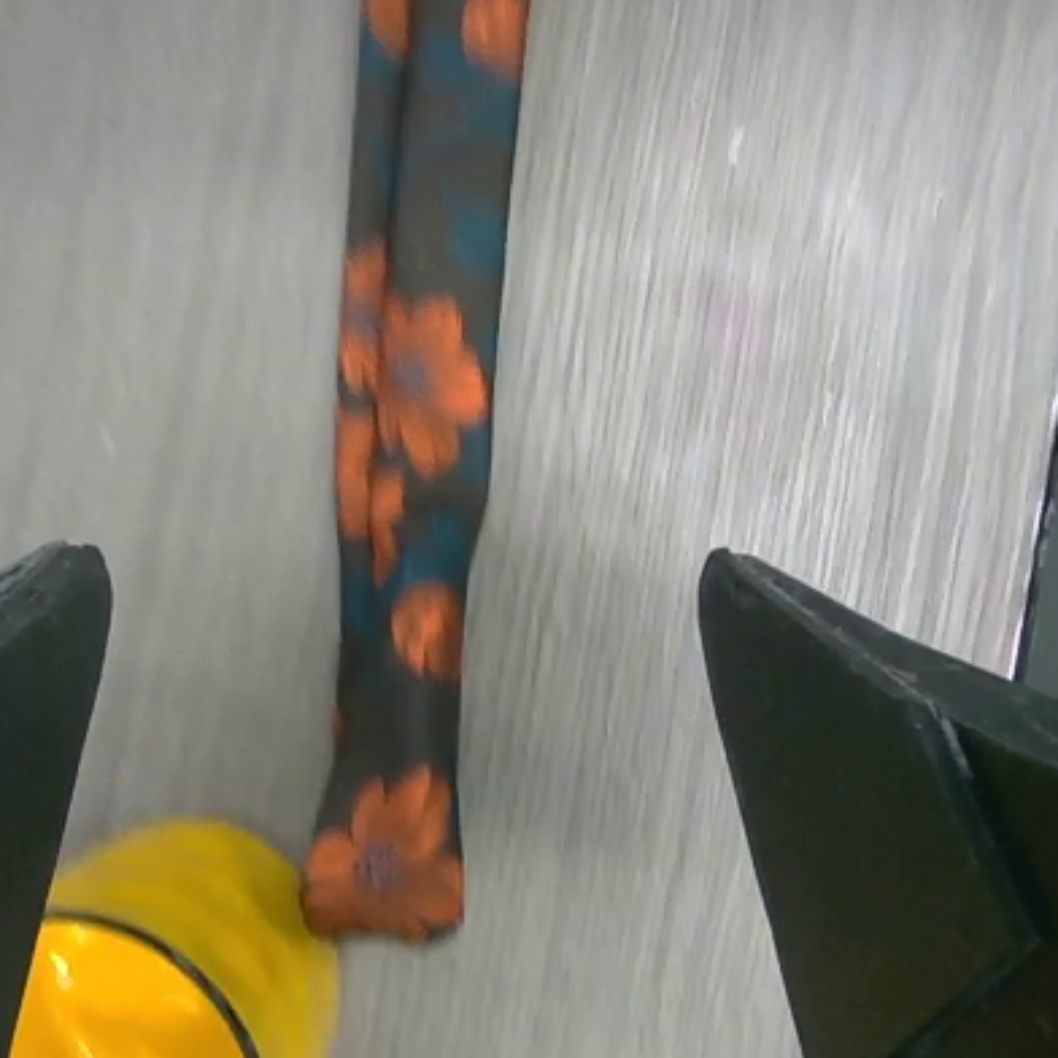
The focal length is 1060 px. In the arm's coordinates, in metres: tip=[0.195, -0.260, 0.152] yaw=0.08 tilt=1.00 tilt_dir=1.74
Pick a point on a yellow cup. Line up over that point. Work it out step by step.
Yellow cup: at (182, 970)
Spot straight below the gripper: (470, 570)
Gap right in the picture ≈ -0.050 m
Gap up in the picture ≈ -0.075 m
Picture right, in the arm's axes = (cos(yaw), sin(yaw)) = (cos(0.08), sin(0.08)) = (0.997, 0.080)
Picture up, in the arm's axes = (-sin(yaw), cos(yaw)) = (-0.080, 0.997)
Move = gap right × picture right + gap up × picture up = -0.050 × (0.997, 0.080) + (-0.075) × (-0.080, 0.997) = (-0.044, -0.079) m
Goal = tip + move = (0.195, -0.260) + (-0.044, -0.079) = (0.151, -0.339) m
Distance to move = √((-0.044)² + (-0.079)²) = 0.090 m
Lined up before the move (within 0.02 m)? 0.090 ≥ 0.02, so no
